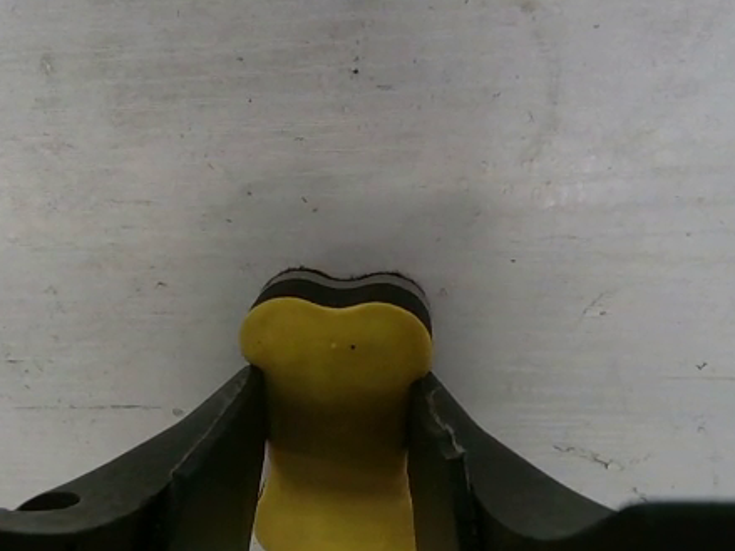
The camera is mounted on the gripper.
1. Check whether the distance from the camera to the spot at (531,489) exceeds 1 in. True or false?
True
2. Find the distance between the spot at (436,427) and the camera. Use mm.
106 mm
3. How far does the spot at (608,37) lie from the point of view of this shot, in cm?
12.4 cm
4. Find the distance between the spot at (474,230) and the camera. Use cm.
14.0 cm
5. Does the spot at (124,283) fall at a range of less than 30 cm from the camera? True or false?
True
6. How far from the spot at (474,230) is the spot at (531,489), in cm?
7.0 cm
